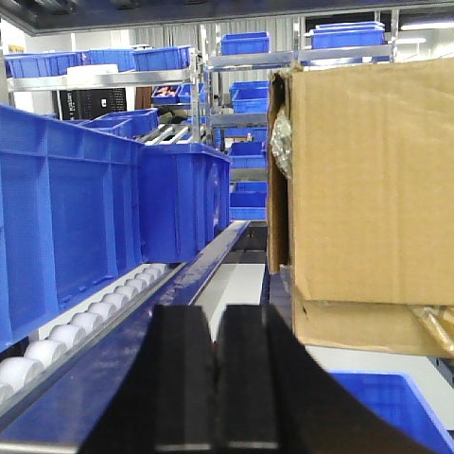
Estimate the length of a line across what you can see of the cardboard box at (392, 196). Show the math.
Real size ≈ 19.4 cm
Edge pixels: (392, 64), (392, 351)
Size in the image = 351 − 64 = 287 px
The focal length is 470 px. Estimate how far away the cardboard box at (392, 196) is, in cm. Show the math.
Depth = focal length × real size / size in the image = 470 × 19.4 / 287 = 31.8 cm
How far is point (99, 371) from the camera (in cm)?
25.2
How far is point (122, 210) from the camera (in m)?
0.554
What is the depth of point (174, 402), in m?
0.076
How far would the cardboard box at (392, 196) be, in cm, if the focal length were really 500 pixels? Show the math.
Depth = focal length × real size / size in the image = 500 × 19.4 / 287 = 33.8 cm
